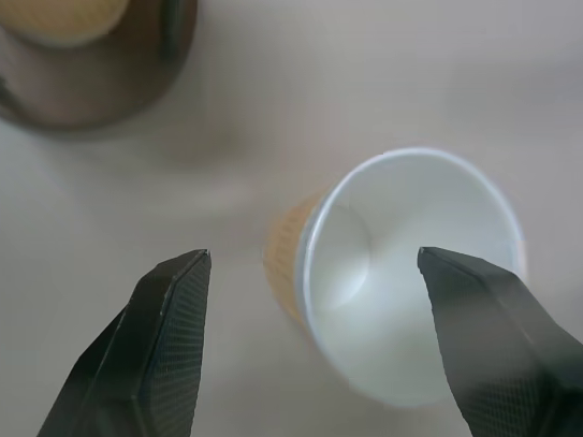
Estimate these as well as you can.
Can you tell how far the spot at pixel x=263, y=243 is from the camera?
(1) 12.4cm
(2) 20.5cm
2

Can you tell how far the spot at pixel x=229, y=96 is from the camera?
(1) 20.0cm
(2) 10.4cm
1

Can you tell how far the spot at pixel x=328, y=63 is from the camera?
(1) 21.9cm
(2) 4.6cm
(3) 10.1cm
1

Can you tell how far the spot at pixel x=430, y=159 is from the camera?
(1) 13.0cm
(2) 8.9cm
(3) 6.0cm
1

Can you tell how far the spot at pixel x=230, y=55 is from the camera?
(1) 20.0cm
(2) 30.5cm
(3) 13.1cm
1

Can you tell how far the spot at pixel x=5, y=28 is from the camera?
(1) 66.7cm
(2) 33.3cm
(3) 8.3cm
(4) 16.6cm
4

